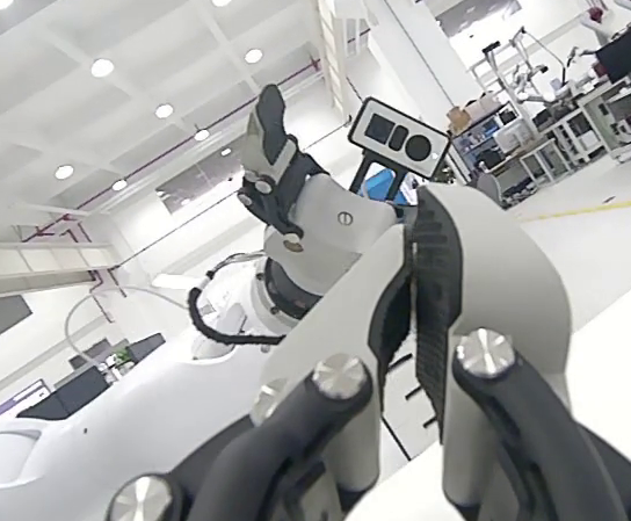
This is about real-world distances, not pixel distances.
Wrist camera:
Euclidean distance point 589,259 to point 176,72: 4.44 meters
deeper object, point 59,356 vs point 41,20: Point 59,356
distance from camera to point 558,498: 0.07 meters
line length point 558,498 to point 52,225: 7.46 meters
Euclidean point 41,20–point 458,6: 4.73 meters
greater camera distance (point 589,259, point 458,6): Point 458,6
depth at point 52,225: 6.85 meters
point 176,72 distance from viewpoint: 5.81 meters
